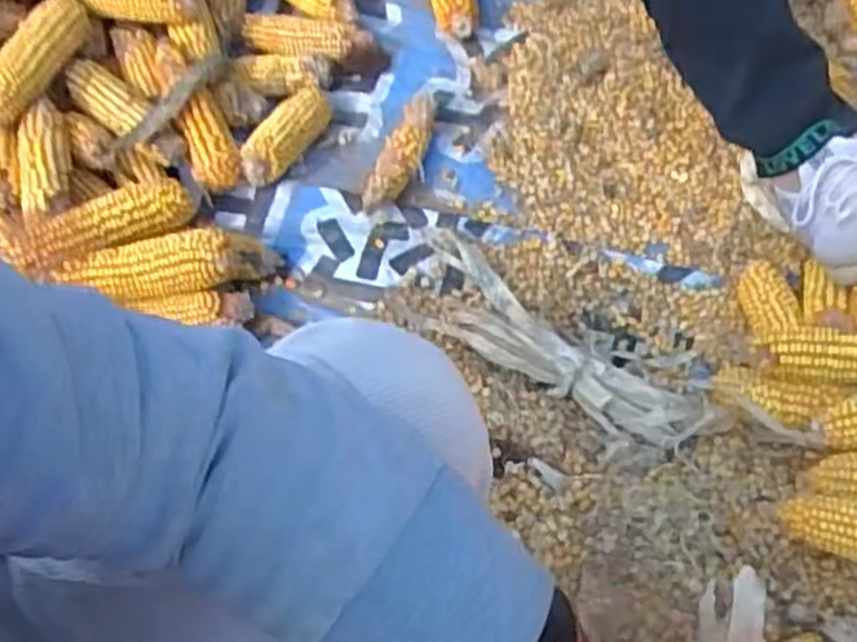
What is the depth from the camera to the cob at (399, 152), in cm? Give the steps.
Opposite edges: (428, 91), (370, 212)
Physical span across the line of sight ≈ 14.5 cm
Apparent span = √((428 − 370)² + (212 − 91)²) = 134 px
Focal length ≈ 850 px
Distance = focal length × physical span ÷ apparent span = 850 × 14.5 ÷ 134 = 92.0 cm
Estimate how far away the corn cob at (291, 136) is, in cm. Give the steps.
Opposite edges: (327, 93), (244, 176)
Physical span across the line of sight ≈ 12.8 cm
Apparent span = √((327 − 244)² + (176 − 93)²) = 117 px
Distance = focal length × physical span ÷ apparent span = 850 × 12.8 ÷ 117 = 93.0 cm
